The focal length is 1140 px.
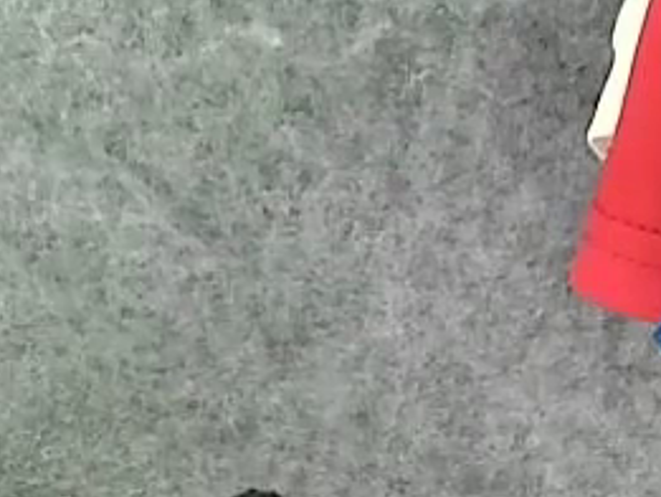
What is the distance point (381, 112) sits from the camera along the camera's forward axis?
217 mm

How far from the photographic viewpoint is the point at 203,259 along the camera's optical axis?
0.736 feet

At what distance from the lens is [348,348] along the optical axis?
23.1 cm

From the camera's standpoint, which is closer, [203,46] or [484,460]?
[203,46]

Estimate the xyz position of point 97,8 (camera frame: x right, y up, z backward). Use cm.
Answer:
(-4.2, 4.3, -21.1)

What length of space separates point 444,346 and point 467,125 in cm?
4.5

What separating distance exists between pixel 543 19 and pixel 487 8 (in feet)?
0.035

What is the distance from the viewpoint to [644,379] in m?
0.236

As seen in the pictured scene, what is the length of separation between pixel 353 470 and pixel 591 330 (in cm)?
5.8

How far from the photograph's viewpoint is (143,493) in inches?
9.39

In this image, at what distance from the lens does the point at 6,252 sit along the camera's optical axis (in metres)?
0.223

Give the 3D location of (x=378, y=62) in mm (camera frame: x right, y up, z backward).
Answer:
(9, 34, -215)

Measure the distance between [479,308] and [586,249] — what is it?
36 mm

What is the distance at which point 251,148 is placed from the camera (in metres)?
0.218

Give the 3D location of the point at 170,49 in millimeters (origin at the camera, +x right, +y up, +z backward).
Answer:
(-29, 36, -213)

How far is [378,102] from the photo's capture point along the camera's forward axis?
0.217 metres

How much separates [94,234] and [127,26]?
40 mm

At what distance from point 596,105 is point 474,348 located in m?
0.054

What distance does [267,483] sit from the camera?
9.41 inches
